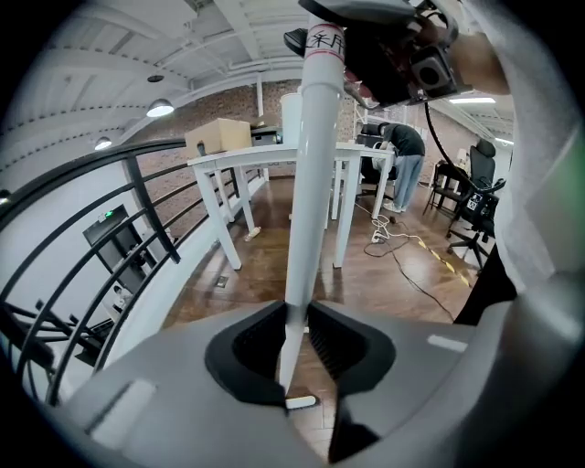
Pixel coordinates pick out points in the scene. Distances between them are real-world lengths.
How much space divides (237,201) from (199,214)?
9.714ft

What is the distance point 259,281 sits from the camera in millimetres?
879

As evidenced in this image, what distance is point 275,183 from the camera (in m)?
3.130

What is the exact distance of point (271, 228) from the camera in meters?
1.444

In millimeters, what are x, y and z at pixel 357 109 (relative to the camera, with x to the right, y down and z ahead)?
(1434, -2855, 2398)

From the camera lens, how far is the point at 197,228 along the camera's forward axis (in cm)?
125.9

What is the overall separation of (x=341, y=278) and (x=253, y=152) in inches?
34.56

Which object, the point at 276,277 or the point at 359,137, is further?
the point at 359,137

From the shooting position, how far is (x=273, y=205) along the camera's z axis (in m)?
1.978

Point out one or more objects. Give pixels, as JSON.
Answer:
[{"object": "person", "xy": [407, 160]}, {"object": "white handle", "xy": [309, 183]}]

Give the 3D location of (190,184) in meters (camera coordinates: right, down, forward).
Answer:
(-0.937, -0.431, 1.022)

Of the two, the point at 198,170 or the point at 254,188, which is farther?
the point at 254,188

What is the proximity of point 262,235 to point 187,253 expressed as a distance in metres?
0.694

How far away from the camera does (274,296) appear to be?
0.781 m

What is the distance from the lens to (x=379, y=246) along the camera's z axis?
1110 mm

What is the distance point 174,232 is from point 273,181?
172.19 inches

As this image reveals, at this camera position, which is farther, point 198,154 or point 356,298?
point 356,298

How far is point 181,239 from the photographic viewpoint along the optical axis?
0.940 m
